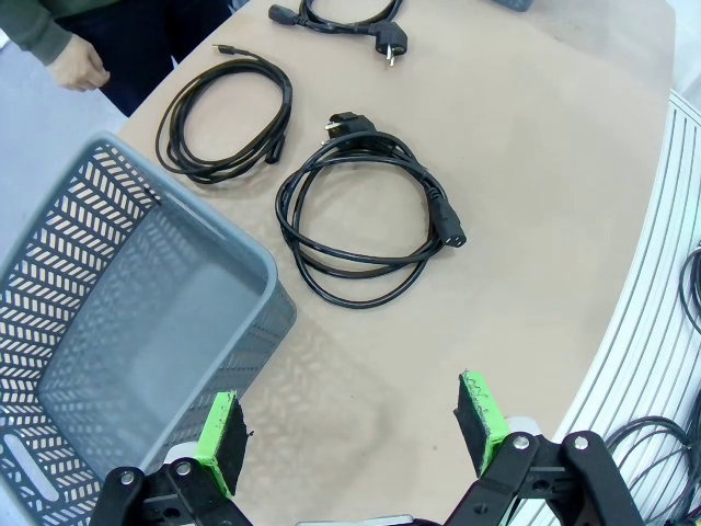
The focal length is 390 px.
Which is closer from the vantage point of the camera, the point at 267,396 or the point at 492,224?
the point at 267,396

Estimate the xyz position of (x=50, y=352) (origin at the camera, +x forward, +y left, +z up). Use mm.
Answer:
(341, 341, -76)

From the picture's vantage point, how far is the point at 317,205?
1.227 ft

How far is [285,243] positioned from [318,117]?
146 mm

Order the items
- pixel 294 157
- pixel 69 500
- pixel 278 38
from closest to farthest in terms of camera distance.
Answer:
pixel 69 500 < pixel 294 157 < pixel 278 38

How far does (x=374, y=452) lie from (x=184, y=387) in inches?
7.27

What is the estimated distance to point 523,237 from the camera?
362 millimetres

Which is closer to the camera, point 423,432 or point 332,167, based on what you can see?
point 423,432

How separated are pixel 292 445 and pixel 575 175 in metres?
0.396

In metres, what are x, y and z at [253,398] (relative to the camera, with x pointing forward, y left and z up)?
(0.336, 0.094, -0.103)

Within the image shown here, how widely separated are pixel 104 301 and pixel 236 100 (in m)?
0.268

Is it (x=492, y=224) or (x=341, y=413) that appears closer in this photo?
(x=341, y=413)

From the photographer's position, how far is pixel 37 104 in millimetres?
1360

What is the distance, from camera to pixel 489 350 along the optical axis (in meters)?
0.340

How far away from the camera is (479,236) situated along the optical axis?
14.29 inches

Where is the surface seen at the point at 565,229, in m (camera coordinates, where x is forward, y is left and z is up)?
(0.362, -0.211, 0.055)

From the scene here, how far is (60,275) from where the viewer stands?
309mm

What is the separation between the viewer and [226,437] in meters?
0.108

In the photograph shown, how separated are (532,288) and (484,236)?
6.8 cm

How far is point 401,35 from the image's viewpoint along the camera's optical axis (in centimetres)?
39.5

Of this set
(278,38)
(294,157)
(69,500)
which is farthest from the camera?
(278,38)

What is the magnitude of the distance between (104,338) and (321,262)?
24.2 centimetres

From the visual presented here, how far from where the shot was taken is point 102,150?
276 millimetres
